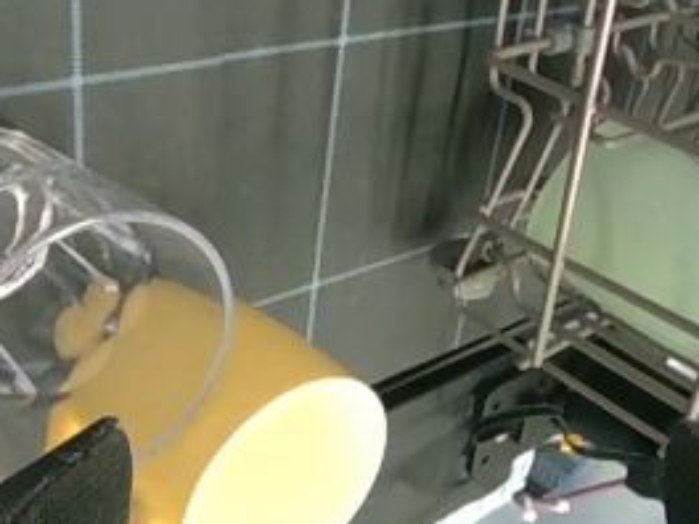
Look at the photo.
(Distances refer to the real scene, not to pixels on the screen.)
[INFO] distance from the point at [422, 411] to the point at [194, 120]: 241mm
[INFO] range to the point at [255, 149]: 395mm
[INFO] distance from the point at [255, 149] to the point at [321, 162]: 36mm
